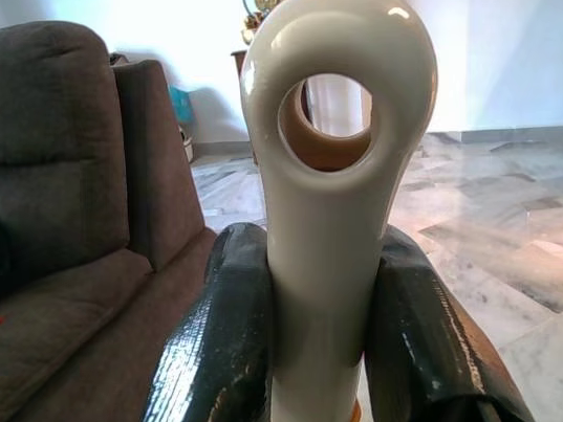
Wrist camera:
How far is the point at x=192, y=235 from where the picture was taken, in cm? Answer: I'd estimate 98.0 centimeters.
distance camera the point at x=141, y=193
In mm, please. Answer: Maybe 860 millimeters.
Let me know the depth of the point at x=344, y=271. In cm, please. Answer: The camera is 7.1 centimeters from the point at x=344, y=271.
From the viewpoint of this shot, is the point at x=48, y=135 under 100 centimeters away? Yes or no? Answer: Yes.
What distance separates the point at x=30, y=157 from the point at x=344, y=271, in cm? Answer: roughly 88.1 centimeters
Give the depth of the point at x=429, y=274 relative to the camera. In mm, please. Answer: I'd say 74 millimeters.
